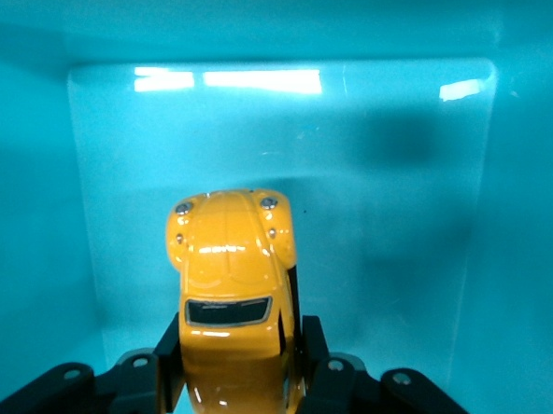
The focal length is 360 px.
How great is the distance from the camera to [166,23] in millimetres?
129

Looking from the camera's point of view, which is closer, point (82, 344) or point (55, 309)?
point (55, 309)

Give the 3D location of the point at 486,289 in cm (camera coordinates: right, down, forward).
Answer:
(10.6, 4.2, 18.4)

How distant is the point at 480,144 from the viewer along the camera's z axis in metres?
0.18

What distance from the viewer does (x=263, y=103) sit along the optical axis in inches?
7.38

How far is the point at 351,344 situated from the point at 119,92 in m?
0.20

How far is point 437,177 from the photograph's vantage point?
188mm

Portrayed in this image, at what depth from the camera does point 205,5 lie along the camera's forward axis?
4.43 inches

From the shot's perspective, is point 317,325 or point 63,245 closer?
point 317,325

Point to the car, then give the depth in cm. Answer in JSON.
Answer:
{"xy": [232, 290], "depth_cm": 12.1}

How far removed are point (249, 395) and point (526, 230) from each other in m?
0.13

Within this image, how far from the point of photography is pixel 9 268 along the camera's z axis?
6.28 inches

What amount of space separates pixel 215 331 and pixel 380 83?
0.14 metres

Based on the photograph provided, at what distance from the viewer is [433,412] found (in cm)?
9.3

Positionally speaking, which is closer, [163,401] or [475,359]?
[163,401]

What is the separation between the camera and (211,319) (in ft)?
0.39

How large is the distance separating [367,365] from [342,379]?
4.98 inches

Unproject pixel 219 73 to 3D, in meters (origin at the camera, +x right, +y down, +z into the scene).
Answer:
(-0.029, -0.069, 0.185)
